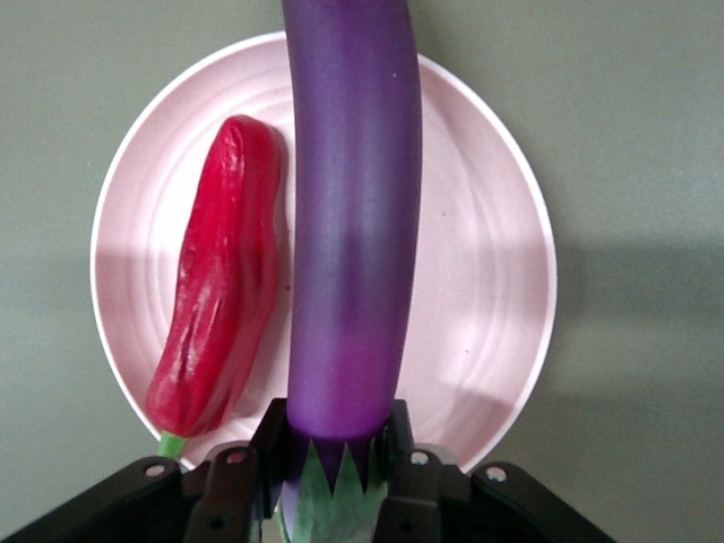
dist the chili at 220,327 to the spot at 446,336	9.1 centimetres
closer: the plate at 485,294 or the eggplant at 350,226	the eggplant
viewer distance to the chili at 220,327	16.5 centimetres
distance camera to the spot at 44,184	23.2 centimetres
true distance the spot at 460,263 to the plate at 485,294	1.7 centimetres
